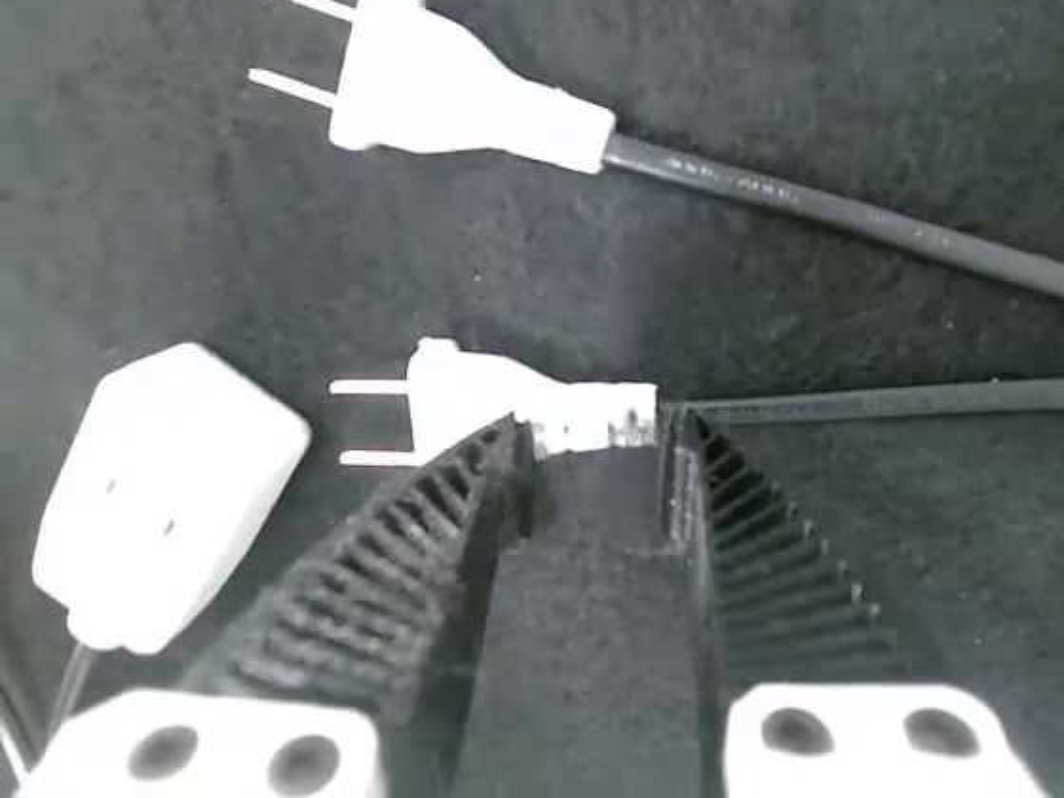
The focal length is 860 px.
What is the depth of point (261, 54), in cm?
14.1
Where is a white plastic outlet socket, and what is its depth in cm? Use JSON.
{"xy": [162, 485], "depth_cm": 14.4}
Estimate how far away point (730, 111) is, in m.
0.127
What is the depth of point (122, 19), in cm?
14.5
